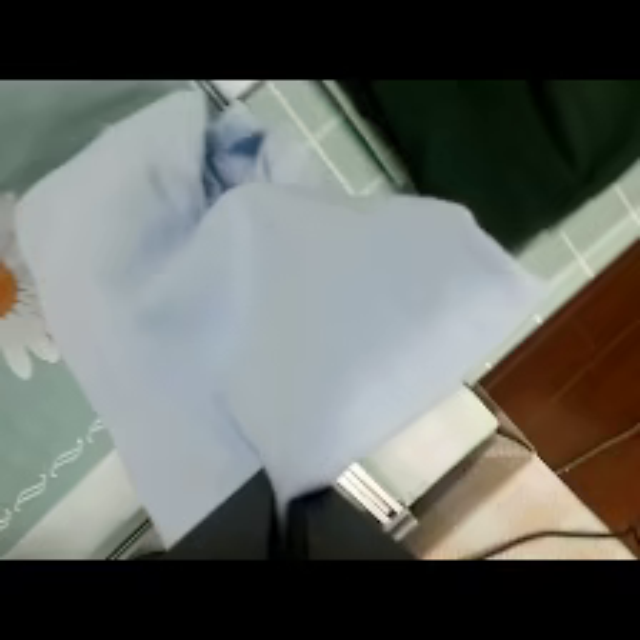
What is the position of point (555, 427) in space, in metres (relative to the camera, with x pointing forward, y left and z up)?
(1.694, -0.717, -0.185)

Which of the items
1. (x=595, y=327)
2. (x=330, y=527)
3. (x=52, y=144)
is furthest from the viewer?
(x=595, y=327)

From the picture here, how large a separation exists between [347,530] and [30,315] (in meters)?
0.357

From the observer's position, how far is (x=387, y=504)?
0.555 m

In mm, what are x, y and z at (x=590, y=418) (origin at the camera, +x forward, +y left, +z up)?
(1707, -811, -164)

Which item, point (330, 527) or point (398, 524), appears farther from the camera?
point (398, 524)

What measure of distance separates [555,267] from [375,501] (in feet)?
0.792

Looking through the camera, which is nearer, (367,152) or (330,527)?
(330,527)

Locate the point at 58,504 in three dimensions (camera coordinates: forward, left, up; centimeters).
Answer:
(48.4, 16.2, -11.0)

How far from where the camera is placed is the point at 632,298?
163.3 cm

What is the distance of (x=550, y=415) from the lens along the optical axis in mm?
1682

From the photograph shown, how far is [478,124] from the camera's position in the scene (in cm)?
48.3

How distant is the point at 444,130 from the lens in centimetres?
47.8

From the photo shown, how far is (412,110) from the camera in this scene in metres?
0.471

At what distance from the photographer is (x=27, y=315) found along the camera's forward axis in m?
0.443

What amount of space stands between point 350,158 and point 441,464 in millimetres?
264

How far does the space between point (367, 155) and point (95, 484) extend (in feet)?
1.026

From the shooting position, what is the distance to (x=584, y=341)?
1643 millimetres

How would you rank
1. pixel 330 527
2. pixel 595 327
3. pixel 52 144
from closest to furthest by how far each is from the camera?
pixel 330 527 < pixel 52 144 < pixel 595 327

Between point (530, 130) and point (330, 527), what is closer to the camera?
point (330, 527)

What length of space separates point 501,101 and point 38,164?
0.330 m

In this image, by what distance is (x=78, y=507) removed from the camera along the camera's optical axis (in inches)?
19.24

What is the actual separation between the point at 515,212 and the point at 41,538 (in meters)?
0.435
